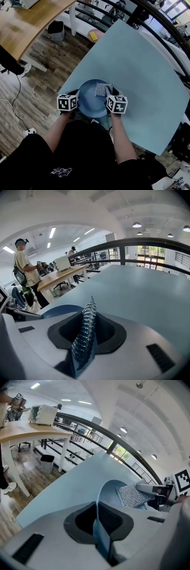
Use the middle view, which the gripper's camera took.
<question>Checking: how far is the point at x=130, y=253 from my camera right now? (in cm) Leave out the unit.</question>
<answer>540</answer>
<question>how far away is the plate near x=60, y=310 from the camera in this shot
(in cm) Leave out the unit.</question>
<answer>17</answer>
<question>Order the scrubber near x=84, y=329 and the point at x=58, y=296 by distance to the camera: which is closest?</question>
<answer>scrubber near x=84, y=329</answer>
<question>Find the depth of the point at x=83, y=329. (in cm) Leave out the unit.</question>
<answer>8</answer>
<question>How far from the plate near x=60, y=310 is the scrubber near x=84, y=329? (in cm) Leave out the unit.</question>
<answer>15</answer>
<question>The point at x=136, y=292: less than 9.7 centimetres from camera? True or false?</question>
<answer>False.</answer>
